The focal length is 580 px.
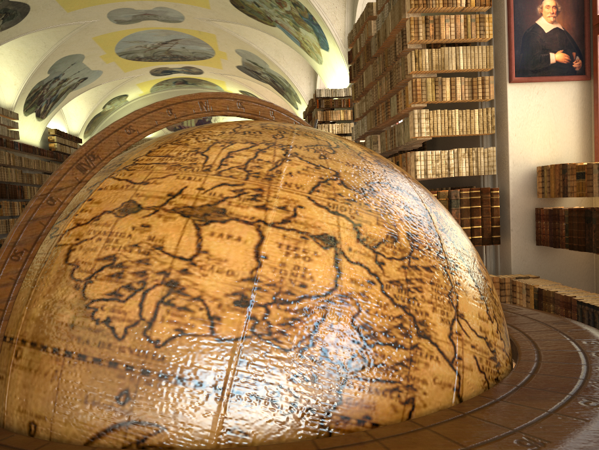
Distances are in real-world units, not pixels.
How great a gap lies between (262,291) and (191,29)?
21.4m

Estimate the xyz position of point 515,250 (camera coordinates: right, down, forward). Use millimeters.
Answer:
(2234, 262, 6007)

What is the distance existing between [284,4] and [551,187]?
36.0 feet

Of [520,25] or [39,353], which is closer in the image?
[39,353]

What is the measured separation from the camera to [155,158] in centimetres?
84

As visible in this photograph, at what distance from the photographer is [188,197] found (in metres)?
0.75

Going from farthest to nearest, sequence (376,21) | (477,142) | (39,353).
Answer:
(376,21) → (477,142) → (39,353)

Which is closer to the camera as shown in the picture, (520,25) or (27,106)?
(520,25)

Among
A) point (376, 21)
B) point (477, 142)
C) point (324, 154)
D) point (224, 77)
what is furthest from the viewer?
point (224, 77)

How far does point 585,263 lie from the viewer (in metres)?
6.08

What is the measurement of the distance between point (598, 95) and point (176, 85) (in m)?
26.8

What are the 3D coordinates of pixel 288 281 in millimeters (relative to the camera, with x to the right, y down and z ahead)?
(-13, 66, 682)

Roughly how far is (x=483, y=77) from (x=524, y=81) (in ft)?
1.37

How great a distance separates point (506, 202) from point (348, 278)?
5759mm

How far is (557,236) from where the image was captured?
5.54 metres

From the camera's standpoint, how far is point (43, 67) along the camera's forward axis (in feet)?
67.3

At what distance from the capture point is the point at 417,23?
19.2 feet

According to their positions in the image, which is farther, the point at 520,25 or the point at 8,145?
the point at 8,145

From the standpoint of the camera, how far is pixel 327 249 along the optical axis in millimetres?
715

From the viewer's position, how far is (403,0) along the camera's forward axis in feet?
20.1

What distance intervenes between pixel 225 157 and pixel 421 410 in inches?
16.5

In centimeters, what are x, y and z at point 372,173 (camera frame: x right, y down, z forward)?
(11, -8, 85)

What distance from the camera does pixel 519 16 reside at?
5.91 m
